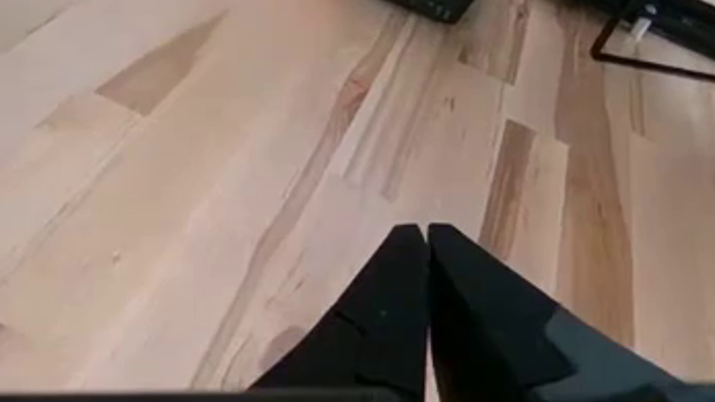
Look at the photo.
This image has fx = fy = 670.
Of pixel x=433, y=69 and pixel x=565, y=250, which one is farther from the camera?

Pixel x=433, y=69 is the farther one.

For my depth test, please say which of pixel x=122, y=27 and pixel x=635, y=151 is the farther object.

pixel x=635, y=151

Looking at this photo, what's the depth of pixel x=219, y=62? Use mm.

Roughly 389 millimetres.

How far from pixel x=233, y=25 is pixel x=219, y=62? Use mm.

40 millimetres

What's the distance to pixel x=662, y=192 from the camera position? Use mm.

Around 428 millimetres.

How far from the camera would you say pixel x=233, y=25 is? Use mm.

Estimated at 416 millimetres.

